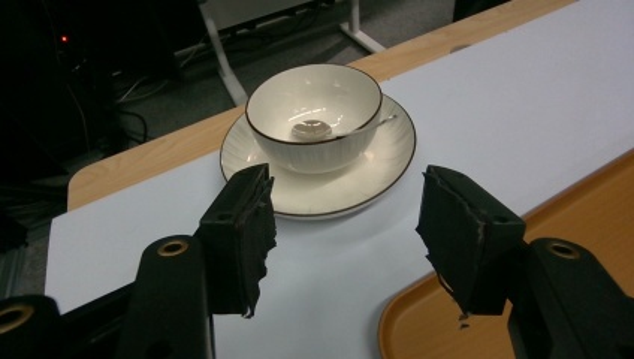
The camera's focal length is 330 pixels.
Is the spot at (322, 313) nearer to the point the photo was taken from than the spot at (27, 241)? Answer yes or no.
Answer: Yes
Is the spot at (305, 30) nearer to the point the photo was taken from than the spot at (576, 231)? Answer yes or no.
Answer: No
Is the spot at (565, 60) nearer to the point the photo was taken from than the spot at (126, 275)? Answer yes or no.
Answer: No
Give an estimate of the distance between the spot at (27, 241) and the spot at (305, 30).
Answer: 68.4 inches
Is the spot at (237, 261) more distant from the camera than 1 inch? Answer yes or no.
Answer: Yes
